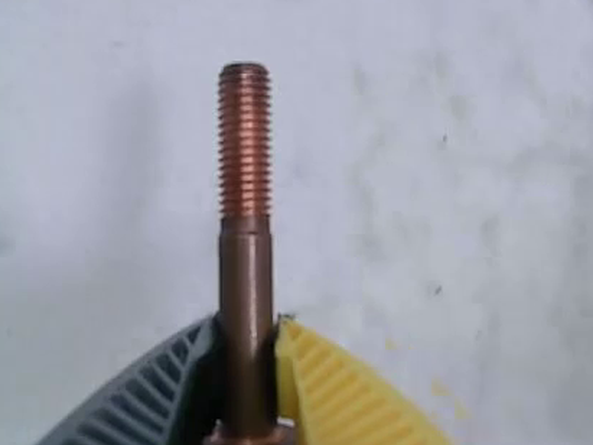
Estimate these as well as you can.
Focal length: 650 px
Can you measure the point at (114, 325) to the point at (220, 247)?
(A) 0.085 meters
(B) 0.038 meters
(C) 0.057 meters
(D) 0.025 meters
A
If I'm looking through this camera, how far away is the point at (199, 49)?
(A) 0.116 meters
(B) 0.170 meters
B
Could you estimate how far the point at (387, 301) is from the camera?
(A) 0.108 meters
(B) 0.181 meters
B
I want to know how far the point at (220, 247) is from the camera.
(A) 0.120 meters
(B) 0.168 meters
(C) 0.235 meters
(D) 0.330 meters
A
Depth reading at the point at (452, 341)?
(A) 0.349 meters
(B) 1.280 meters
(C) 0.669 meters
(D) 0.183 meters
D
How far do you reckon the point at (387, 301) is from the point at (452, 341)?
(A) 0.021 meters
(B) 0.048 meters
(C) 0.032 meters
A
